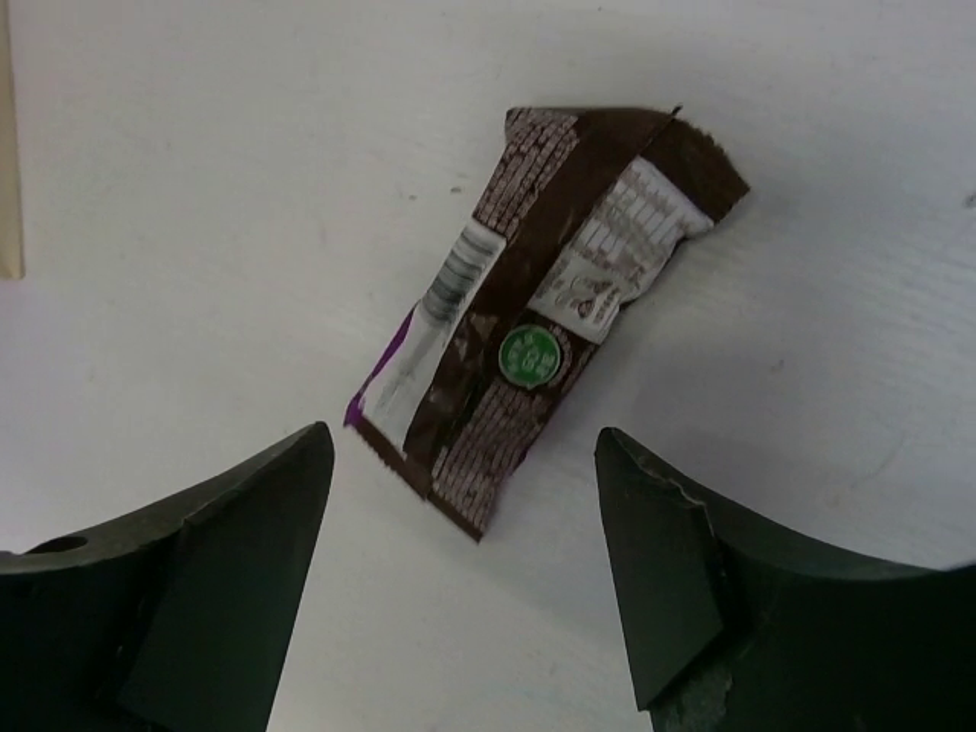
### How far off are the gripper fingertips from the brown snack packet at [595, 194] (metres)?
0.066 m.

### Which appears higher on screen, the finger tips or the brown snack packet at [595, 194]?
The brown snack packet at [595, 194].

